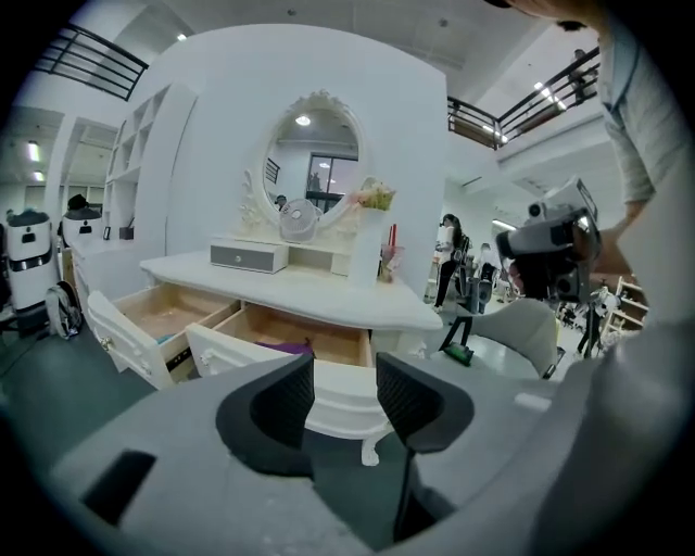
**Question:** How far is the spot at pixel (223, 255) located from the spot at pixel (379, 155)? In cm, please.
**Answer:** Just about 75.2 centimeters.

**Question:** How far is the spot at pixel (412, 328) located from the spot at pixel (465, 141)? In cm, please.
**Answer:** Just about 330.1 centimeters.

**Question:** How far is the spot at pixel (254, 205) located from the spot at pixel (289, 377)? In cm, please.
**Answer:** Just about 82.6 centimeters.

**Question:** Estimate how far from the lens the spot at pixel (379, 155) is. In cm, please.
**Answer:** Around 64.2 centimeters.

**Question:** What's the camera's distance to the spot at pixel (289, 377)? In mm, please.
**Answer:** Maybe 74 millimeters.

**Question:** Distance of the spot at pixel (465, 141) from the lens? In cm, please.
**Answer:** Looks like 189.4 centimeters.

